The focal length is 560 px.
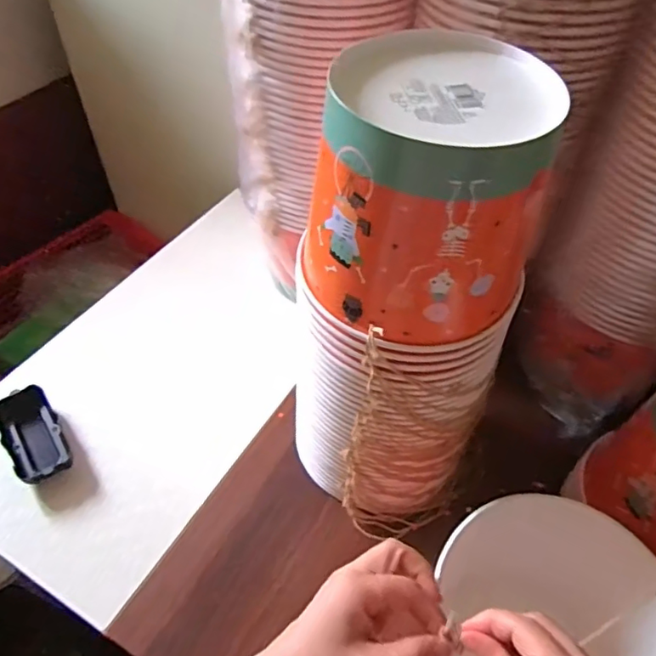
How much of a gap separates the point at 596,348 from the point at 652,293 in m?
0.113

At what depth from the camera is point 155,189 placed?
1344 millimetres

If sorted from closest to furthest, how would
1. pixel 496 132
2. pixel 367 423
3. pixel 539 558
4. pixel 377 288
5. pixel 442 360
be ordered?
pixel 496 132
pixel 377 288
pixel 442 360
pixel 367 423
pixel 539 558

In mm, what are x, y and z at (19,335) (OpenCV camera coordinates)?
(-609, 14, 1100)

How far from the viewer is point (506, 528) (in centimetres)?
49.4

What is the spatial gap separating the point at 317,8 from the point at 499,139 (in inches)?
10.05

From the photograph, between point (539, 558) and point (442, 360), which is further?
point (539, 558)

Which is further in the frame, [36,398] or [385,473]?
[36,398]

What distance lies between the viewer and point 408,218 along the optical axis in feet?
0.996

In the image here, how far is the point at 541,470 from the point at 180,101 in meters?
1.139

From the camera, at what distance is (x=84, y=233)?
118.5cm

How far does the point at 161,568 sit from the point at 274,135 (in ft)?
1.386

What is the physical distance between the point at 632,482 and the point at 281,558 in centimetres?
30.7

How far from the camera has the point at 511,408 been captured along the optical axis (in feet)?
2.112

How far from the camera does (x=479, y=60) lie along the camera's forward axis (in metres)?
0.340

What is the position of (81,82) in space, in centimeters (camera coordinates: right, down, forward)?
(-48.7, -48.3, 110.0)

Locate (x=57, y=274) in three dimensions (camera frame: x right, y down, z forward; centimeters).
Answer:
(-54.2, -10.6, 111.8)

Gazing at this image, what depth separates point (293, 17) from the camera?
45.2 cm

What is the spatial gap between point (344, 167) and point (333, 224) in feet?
0.125

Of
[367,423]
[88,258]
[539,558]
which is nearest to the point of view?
[367,423]

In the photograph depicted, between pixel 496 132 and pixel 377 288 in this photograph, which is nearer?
pixel 496 132

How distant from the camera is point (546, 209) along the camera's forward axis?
52.4 centimetres

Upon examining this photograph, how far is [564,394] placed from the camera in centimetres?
60.5
